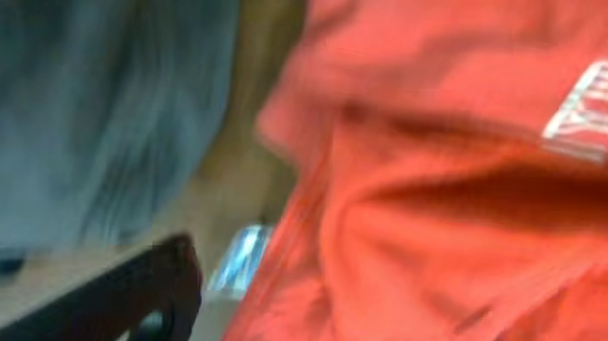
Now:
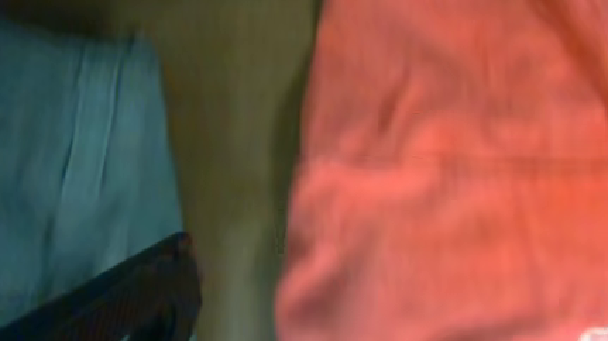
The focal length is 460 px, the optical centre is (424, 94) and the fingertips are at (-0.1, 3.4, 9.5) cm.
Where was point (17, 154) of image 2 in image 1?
out of view
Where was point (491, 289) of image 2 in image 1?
[506, 0]
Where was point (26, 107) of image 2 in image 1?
out of view
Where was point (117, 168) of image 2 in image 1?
out of view
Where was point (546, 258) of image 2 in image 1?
out of view
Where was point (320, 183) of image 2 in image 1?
out of view
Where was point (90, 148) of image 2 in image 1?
out of view
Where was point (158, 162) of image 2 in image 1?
out of view
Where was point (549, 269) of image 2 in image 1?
out of view
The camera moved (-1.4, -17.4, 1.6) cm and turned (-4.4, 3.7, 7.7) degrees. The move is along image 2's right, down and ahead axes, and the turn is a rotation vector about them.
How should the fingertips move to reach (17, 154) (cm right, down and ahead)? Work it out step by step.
In image 1: out of view, so can't triangulate
Estimated depth ≈ 15.7 cm
Right of the camera ≈ -14.1 cm
Down from the camera ≈ 2.1 cm
From the fingertips = (right, down, depth) - fingertips = (-14.1, 2.1, 15.7) - (-0.1, 3.4, 9.5) = (-14.0, -1.3, 6.2) cm
Would the fingertips close on that exact spot? no
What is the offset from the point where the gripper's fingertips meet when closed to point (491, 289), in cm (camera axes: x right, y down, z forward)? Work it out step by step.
In image 1: (506, 0)
Lens distortion: small
Corrected for the turn = (506, 0) rotated by (4.4, -3.7, -7.7) degrees = (461, -45)
Shift in y = -45 - 289 = -334 px
Pixels from centre = -45 - 94 = -139 px
Depth = (focal length × move down - pixels from centre × move ahead) / shift = (460 × (-17.4) - (-139) × 1.6) / (-334) = (-8004 - (-222.4)) / (-334) = -7781.6 / (-334) = 23.3 cm
Right of the camera = (x - centre x) × depth / focal length = (491 - 424) × 23.3 / 460 = 3.4 cm
Down from the camera = (y - centre y) × depth / focal length = (289 - 94) × 23.3 / 460 = 9.9 cm
From the fingertips = (right, down, depth) - fingertips = (3.4, 9.9, 23.3) - (-0.1, 3.4, 9.5) = (3.5, 6.5, 13.8) cm
Would the fingertips close on that exact spot? no
